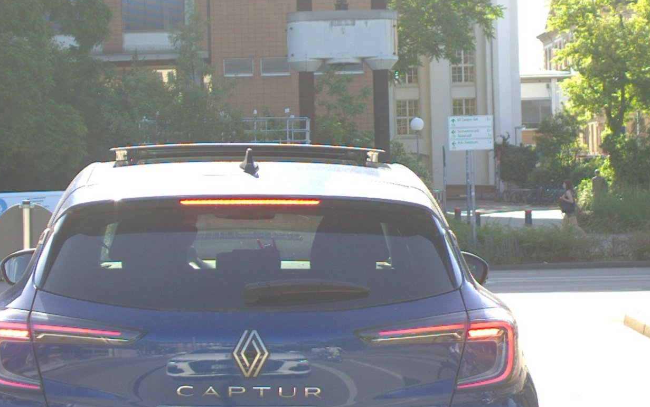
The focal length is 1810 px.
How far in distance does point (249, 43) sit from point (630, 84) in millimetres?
16581

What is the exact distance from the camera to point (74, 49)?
6395cm

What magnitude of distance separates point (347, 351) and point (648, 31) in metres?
72.3

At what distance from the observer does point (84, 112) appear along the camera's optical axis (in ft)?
180

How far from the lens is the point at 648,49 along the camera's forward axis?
75.8 m

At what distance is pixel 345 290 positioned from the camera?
4891 mm

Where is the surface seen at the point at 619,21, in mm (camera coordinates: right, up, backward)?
(12270, 7526, -75401)

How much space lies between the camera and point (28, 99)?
5452 cm

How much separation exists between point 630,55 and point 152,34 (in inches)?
816

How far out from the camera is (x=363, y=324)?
16.4 feet

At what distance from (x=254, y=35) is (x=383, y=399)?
246 feet

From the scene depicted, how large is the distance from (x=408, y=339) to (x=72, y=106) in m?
50.2

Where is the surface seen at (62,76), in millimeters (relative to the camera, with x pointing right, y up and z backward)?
(-7673, 3688, -52885)

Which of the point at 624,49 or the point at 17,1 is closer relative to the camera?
the point at 17,1

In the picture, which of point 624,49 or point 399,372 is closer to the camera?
point 399,372

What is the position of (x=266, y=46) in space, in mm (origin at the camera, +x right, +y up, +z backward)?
(-2554, 6863, -79418)

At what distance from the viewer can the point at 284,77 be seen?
3130 inches

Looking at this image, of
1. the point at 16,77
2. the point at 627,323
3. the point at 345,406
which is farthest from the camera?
the point at 16,77

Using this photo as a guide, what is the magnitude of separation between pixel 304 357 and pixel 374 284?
0.29 meters

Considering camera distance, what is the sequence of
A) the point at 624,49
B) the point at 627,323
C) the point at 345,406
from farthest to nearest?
the point at 624,49 > the point at 627,323 > the point at 345,406

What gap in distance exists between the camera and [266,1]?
261 feet

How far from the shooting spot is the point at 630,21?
79.2m
